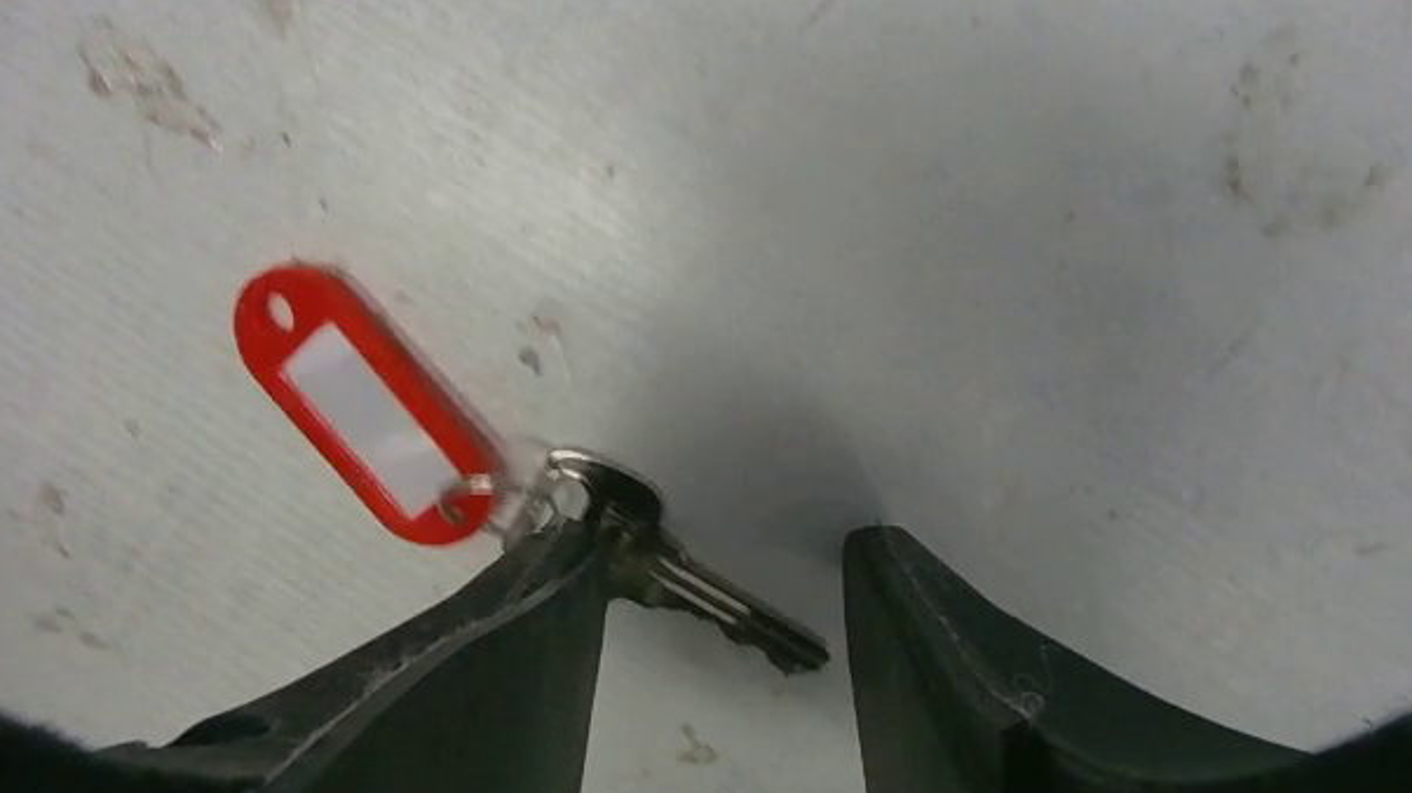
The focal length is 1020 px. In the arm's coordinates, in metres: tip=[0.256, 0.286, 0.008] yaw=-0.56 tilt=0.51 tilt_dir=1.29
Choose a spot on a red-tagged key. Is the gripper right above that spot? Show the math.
Red-tagged key: pixel (353, 388)
Where the gripper would land: (726, 522)
Offset right in the image ≈ -0.057 m
Offset up in the image ≈ 0.019 m
Image right, in the arm's axes = (cos(yaw), sin(yaw)) = (cos(-0.56), sin(-0.56)) = (0.847, -0.531)
Image up, in the arm's axes = (-sin(yaw), cos(yaw)) = (0.531, 0.847)
Move = offset right · image right + offset up · image up = -0.057 · (0.847, -0.531) + 0.019 · (0.531, 0.847) = (-0.038, 0.046) m
New position = tip + move = (0.256, 0.286) + (-0.038, 0.046) = (0.218, 0.332) m
Distance to move = √((-0.038)² + 0.046²) = 0.060 m
Lined up (within 0.02 m)? 0.060 ≥ 0.02, so no
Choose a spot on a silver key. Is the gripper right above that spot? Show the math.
Silver key: pixel (594, 491)
Where the gripper would land: (726, 522)
Offset right in the image ≈ -0.019 m
Offset up in the image ≈ 0.004 m
Image right, in the arm's axes = (cos(yaw), sin(yaw)) = (cos(-0.56), sin(-0.56)) = (0.847, -0.531)
Image up, in the arm's axes = (-sin(yaw), cos(yaw)) = (0.531, 0.847)
Move = offset right · image right + offset up · image up = -0.019 · (0.847, -0.531) + 0.004 · (0.531, 0.847) = (-0.014, 0.013) m
New position = tip + move = (0.256, 0.286) + (-0.014, 0.013) = (0.242, 0.299) m
Distance to move = √((-0.014)² + 0.013²) = 0.019 m
Lined up (within 0.02 m)? 0.019 < 0.02, so yes
